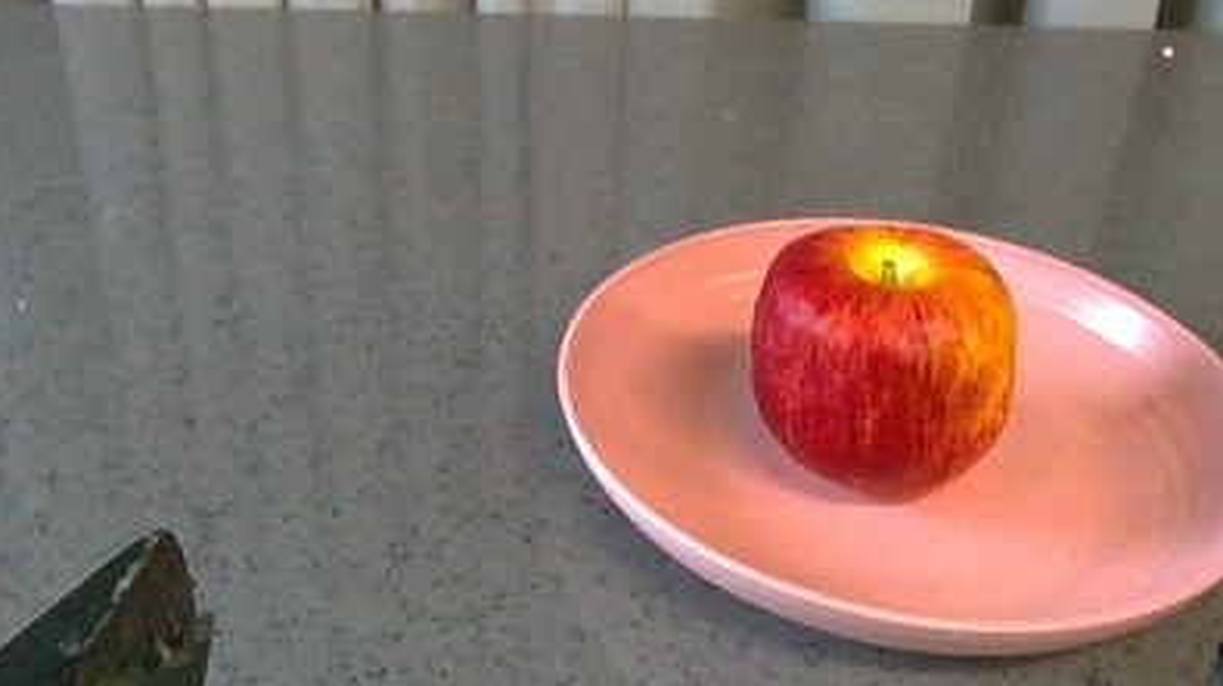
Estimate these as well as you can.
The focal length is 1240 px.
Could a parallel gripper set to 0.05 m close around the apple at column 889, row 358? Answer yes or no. No
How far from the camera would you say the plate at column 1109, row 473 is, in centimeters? About 35 cm
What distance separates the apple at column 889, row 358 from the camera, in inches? About 12 in
